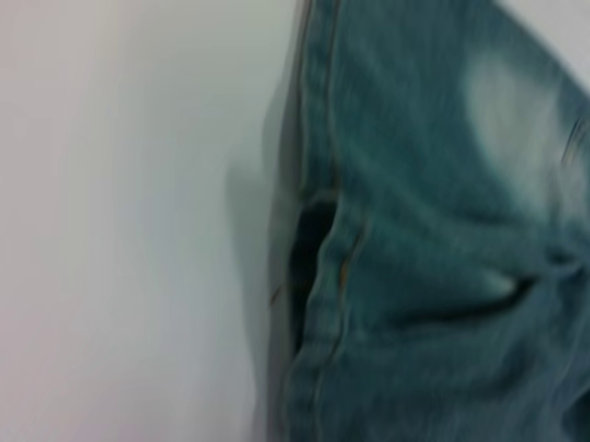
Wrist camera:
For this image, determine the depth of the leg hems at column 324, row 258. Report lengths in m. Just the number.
0.206
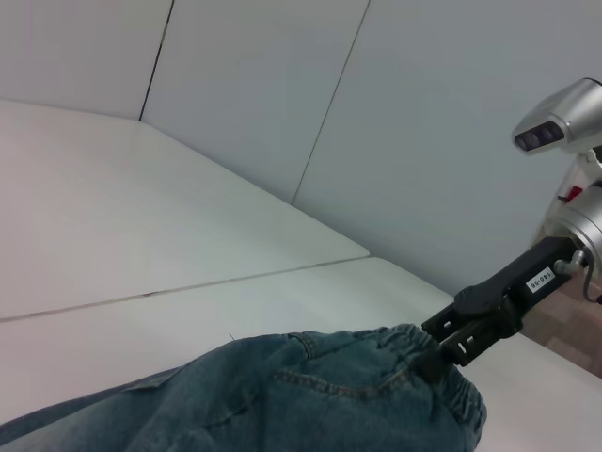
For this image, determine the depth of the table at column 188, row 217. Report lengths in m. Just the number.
0.721
